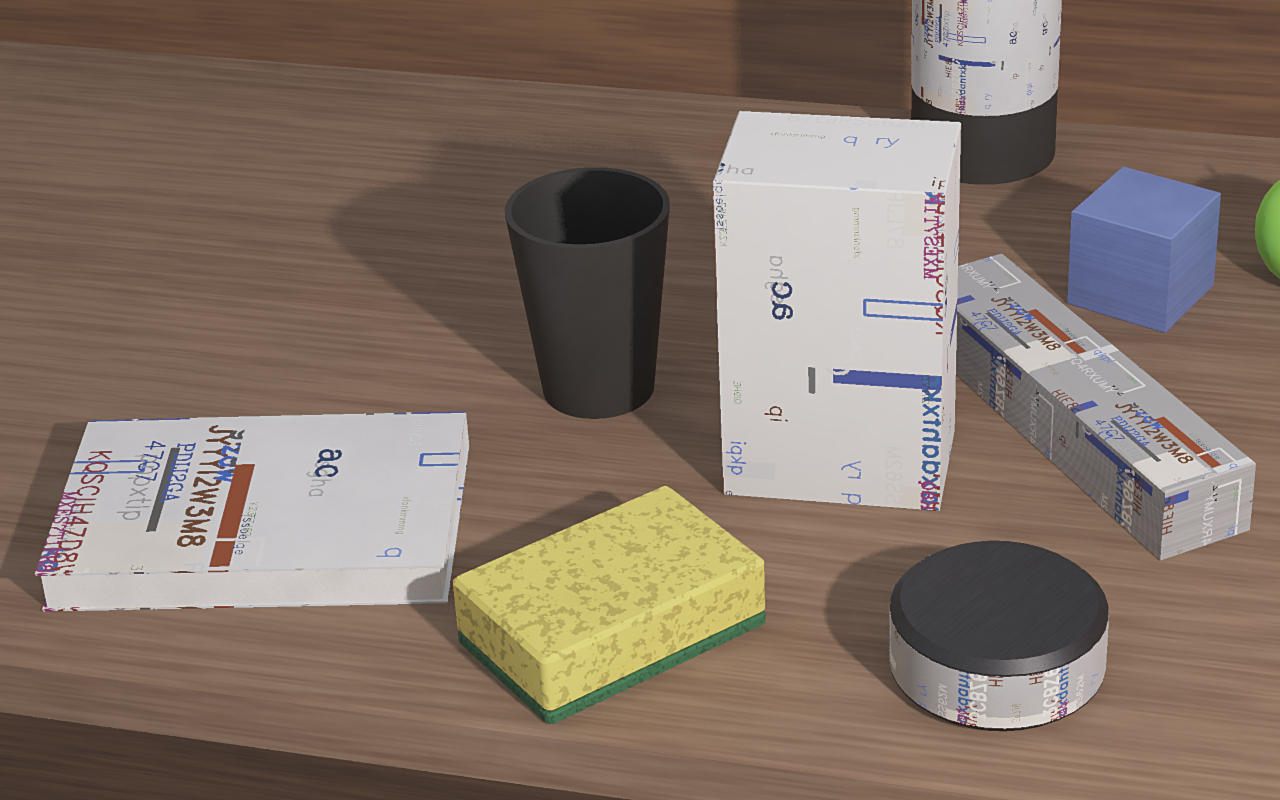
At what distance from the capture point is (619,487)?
1.210 meters

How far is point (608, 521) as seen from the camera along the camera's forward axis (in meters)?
1.132

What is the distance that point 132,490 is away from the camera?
46.89 inches

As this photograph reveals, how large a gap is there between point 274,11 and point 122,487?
62.1 centimetres

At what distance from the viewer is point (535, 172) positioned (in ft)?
4.789

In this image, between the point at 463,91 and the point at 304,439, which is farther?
the point at 463,91

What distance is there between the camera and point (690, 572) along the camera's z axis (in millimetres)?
1100

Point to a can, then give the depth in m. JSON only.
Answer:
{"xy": [998, 635], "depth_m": 1.054}

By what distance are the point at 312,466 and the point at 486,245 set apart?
0.233 meters

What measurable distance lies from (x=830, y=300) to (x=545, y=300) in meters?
0.148

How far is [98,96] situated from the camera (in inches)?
61.41

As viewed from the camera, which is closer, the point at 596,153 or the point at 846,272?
the point at 846,272

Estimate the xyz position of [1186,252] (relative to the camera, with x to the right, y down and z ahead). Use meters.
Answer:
(0.256, -0.069, 1.288)

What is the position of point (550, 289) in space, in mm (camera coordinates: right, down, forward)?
(-40, -49, 1216)

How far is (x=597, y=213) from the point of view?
1264mm

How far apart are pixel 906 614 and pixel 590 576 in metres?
0.128

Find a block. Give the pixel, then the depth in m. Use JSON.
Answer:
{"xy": [1143, 248], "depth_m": 1.280}

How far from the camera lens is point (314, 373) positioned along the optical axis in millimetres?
1301

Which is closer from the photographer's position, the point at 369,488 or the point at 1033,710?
the point at 1033,710
